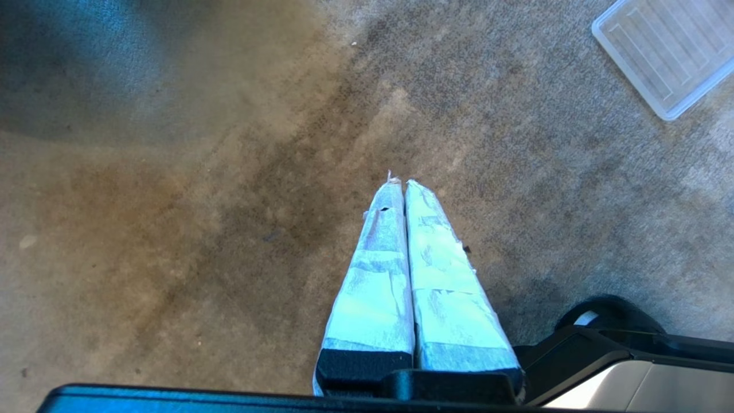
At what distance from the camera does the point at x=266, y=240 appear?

~55.7 cm

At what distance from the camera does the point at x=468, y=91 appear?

~54.0 cm

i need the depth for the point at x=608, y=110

~54.2 cm

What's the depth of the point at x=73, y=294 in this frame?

~56.4 cm

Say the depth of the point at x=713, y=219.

~55.4 cm

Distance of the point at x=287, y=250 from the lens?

~55.8 cm

